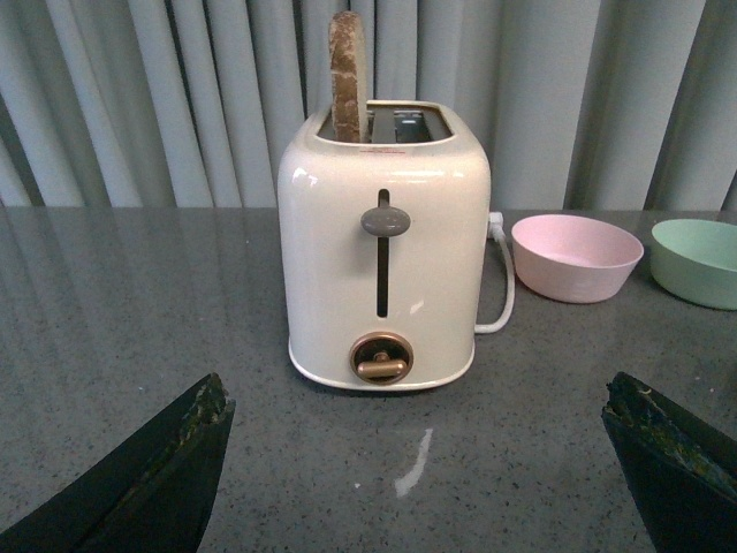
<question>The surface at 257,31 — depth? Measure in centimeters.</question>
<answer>Depth: 51.4 cm.</answer>
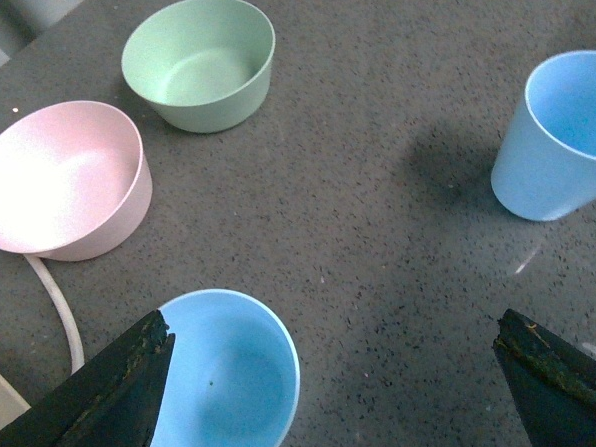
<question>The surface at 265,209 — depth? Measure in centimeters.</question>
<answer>Depth: 28.9 cm.</answer>
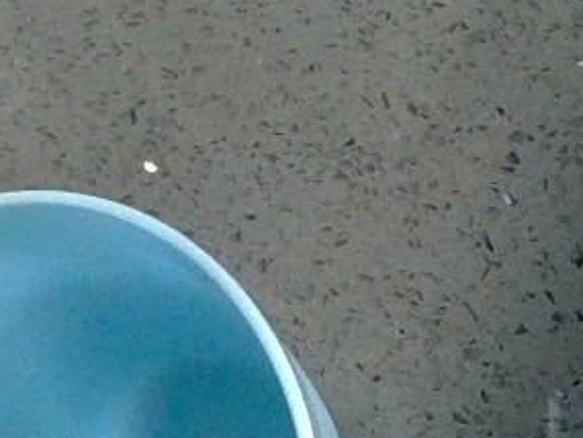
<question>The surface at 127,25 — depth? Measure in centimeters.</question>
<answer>Depth: 20.4 cm.</answer>
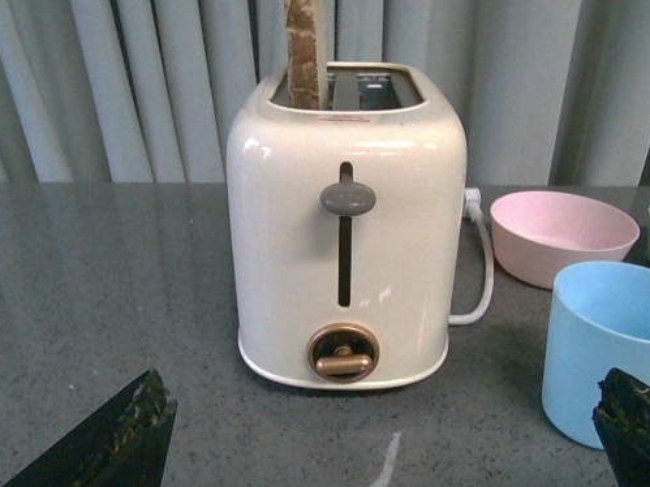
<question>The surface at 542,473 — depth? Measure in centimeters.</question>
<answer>Depth: 25.9 cm.</answer>
